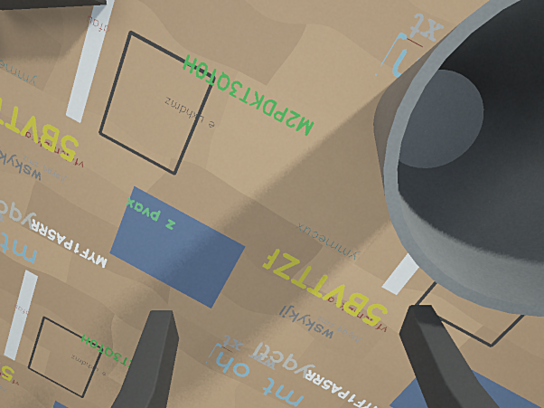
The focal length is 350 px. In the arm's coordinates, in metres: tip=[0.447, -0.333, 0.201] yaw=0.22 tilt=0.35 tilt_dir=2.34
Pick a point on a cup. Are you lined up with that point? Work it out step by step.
Cup: pixel (473, 157)
Where the gripper would land: (306, 214)
Offset right in the picture ≈ 0.079 m
Offset up in the picture ≈ 0.037 m
Picture right, in the arm's axes = (cos(yaw), sin(yaw)) = (cos(0.22), sin(0.22)) = (0.976, 0.218)
Picture up, in the arm's axes = (-sin(yaw), cos(yaw)) = (-0.218, 0.976)
Move = offset right × picture right + offset up × picture up = 0.079 × (0.976, 0.218) + 0.037 × (-0.218, 0.976) = (0.069, 0.053) m
Target = tip + move = (0.447, -0.333) + (0.069, 0.053) = (0.516, -0.280) m
Distance to move = √(0.069² + 0.053²) = 0.087 m
Lined up (within 0.02 m)? 0.087 ≥ 0.02, so no
